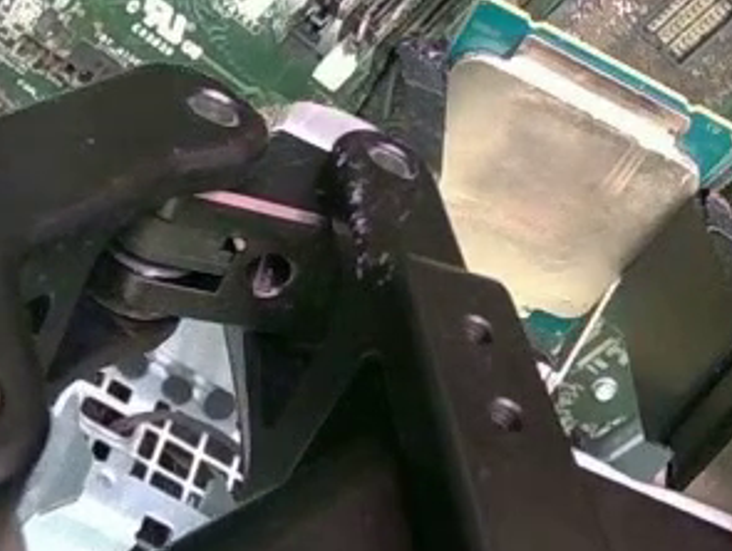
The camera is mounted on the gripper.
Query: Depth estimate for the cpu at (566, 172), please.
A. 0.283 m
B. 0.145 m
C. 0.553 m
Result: B
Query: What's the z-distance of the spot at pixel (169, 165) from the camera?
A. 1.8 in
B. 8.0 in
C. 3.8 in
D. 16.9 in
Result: C
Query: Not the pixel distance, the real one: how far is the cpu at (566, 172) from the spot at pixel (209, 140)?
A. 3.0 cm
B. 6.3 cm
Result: B
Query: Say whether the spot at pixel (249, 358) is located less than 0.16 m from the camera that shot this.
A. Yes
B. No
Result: A
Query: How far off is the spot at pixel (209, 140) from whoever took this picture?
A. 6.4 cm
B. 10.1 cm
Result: B
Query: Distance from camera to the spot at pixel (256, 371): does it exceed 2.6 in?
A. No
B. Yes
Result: B
